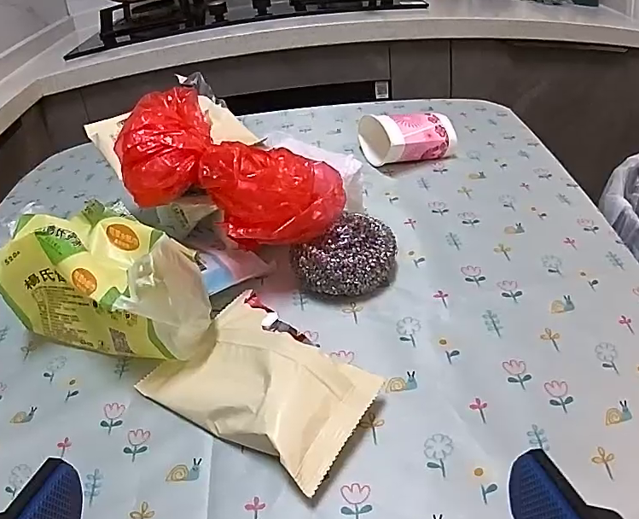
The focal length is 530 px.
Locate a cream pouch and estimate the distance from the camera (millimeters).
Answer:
(264, 403), 261 millimeters

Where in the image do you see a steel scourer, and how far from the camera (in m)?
(345, 255), 0.359 m

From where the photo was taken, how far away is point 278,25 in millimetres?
904

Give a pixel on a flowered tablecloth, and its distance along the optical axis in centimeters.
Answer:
[503,279], 37.4 centimeters

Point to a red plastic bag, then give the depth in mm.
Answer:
(239,172), 331 mm

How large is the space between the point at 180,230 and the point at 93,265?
0.392ft

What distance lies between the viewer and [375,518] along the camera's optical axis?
23.7 cm

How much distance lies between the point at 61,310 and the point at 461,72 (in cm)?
85.8

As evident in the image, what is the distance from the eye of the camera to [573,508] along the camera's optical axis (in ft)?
0.27

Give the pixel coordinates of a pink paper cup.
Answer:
(409, 138)

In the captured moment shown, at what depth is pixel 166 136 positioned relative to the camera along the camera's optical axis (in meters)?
0.34

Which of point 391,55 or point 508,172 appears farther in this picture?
point 391,55

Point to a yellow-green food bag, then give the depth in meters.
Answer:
(85, 283), 0.278 meters

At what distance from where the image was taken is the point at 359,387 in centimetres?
27.9

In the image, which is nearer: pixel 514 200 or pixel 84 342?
pixel 84 342

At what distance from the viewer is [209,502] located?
0.826 ft

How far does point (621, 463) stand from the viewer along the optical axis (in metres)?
0.24

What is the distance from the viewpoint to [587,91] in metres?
0.97

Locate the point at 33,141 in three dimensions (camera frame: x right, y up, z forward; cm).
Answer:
(-53.8, 23.5, 87.7)

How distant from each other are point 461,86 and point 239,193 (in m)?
0.77

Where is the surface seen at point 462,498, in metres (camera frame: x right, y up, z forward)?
(0.074, -0.119, 0.240)

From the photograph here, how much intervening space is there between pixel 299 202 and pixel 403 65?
27.73 inches
